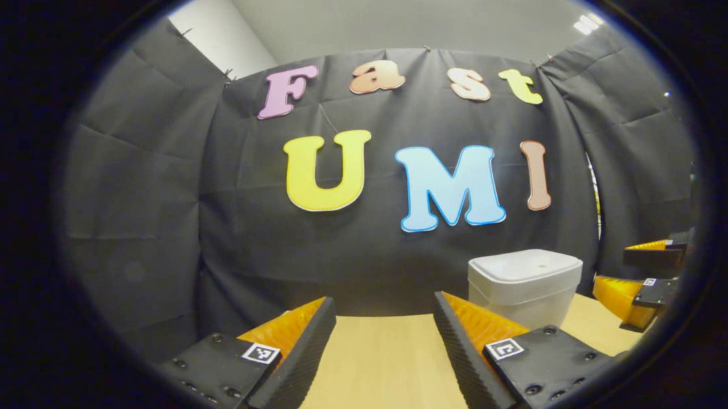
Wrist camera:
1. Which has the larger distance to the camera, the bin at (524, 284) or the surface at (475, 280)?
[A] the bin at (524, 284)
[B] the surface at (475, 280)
B
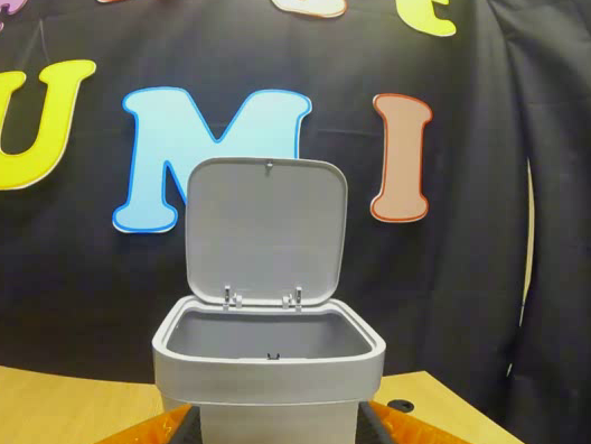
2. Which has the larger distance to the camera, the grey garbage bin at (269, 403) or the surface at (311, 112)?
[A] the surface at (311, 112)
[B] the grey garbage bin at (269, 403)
A
